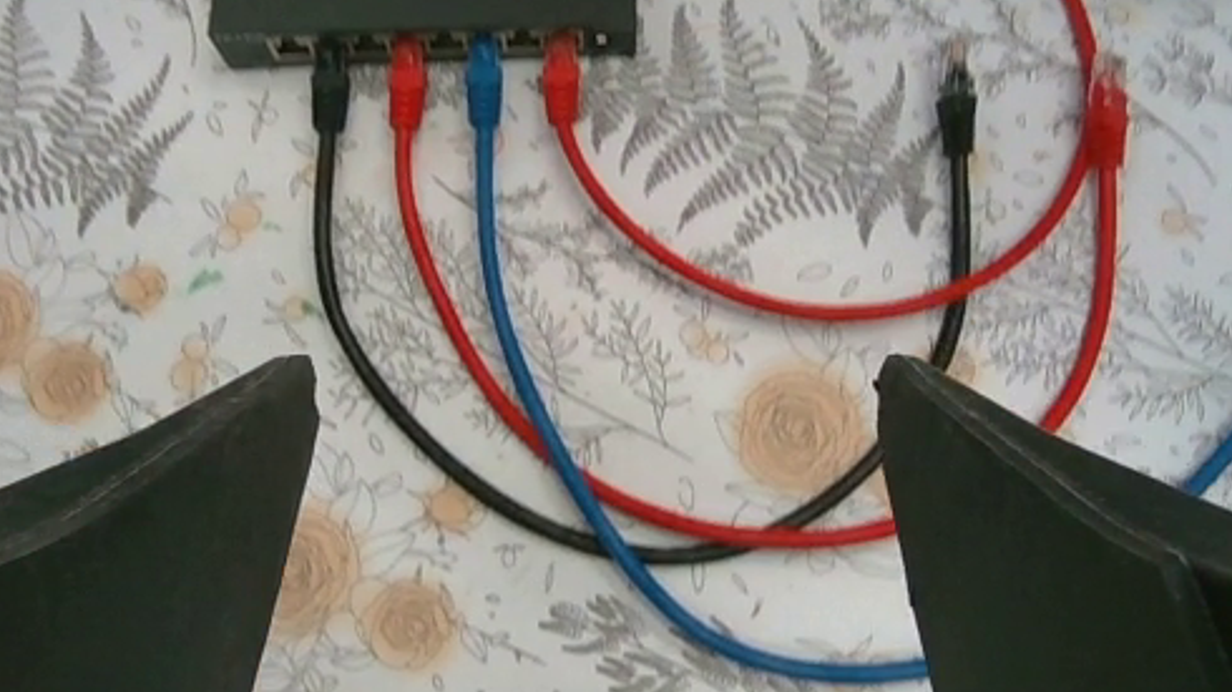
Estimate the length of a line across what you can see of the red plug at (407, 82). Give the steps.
Physical size ≈ 3.5 cm
Edge pixels: (407, 36), (407, 129)
Size in pixels = 129 - 36 = 93 px
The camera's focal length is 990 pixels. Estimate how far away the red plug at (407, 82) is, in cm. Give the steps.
Depth = focal length · physical size / size in pixels = 990 · 3.5 / 93 = 37.3 cm
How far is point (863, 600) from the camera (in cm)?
31.5
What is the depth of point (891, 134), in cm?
37.2
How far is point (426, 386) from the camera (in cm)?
34.0
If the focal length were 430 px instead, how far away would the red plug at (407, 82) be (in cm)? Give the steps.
Depth = focal length · physical size / size in pixels = 430 · 3.5 / 93 = 16.2 cm
